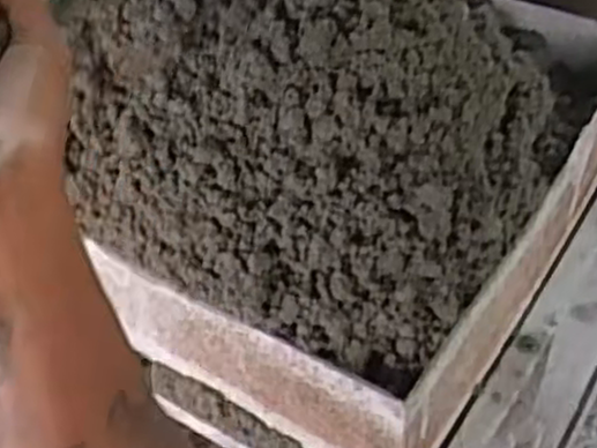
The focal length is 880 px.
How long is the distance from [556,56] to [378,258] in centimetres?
36.8

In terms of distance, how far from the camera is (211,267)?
0.63 metres

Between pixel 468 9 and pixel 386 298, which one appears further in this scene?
pixel 468 9

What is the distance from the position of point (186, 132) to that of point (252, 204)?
2.97 inches

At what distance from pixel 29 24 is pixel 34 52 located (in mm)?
23

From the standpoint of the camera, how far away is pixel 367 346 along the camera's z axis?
1.969 ft

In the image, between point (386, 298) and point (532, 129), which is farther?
point (532, 129)

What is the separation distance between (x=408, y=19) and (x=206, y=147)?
173 mm

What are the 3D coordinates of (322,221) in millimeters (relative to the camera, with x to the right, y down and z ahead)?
(15, -2, 612)

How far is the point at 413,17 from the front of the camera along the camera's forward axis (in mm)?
642

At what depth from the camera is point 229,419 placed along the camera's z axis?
0.72 m

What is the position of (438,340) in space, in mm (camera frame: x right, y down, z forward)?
(94, 79, 605)

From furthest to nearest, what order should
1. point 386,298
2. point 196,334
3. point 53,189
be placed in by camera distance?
1. point 196,334
2. point 386,298
3. point 53,189

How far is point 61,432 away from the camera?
0.33 meters

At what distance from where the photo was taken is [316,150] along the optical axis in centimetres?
62.3

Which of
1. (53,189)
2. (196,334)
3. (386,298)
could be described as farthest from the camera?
(196,334)

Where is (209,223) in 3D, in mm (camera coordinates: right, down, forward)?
(-66, 0, 633)

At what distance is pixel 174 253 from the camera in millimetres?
638

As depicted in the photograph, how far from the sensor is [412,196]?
0.61 meters

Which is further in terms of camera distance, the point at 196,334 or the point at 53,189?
the point at 196,334

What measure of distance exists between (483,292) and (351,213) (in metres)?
0.11

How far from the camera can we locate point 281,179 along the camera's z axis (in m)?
0.63

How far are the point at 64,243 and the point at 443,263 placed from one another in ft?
1.07
